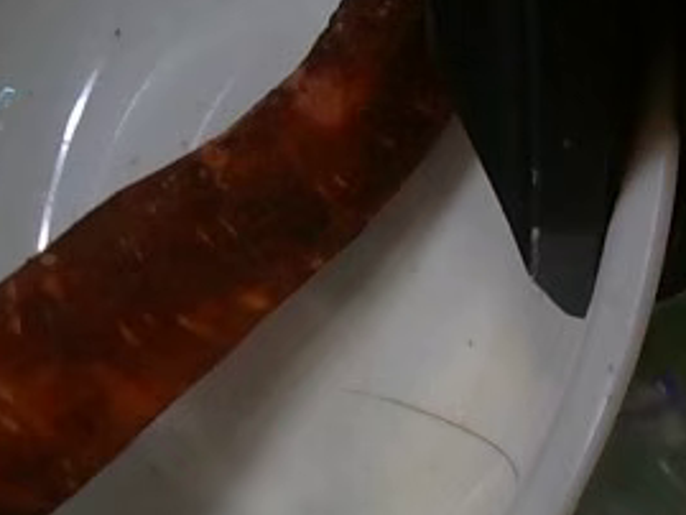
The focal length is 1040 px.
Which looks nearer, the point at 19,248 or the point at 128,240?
the point at 128,240

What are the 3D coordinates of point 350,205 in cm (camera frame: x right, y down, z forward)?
(0.1, -0.6, 11.9)

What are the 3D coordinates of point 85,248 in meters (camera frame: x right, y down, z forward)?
(-0.029, -0.001, 0.126)

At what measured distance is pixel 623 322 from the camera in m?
0.074

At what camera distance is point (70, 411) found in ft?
0.408

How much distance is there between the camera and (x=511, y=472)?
0.353 ft

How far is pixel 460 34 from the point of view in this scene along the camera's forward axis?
7.3 centimetres

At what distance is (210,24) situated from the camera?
161 mm

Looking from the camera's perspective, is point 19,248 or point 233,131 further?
point 19,248

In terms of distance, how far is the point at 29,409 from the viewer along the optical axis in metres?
0.125

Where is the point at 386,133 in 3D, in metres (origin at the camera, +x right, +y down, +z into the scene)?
(0.005, -0.013, 0.116)

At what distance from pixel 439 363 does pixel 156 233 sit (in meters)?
0.036

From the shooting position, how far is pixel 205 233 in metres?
0.119

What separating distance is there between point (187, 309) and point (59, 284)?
0.016m

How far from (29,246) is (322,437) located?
61 mm

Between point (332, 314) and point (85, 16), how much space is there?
6.5 centimetres

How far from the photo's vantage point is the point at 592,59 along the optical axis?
69 millimetres

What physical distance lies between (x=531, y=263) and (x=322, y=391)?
6.0 cm

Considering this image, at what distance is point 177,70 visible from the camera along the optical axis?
0.163 metres

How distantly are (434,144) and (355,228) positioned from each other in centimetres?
1.5
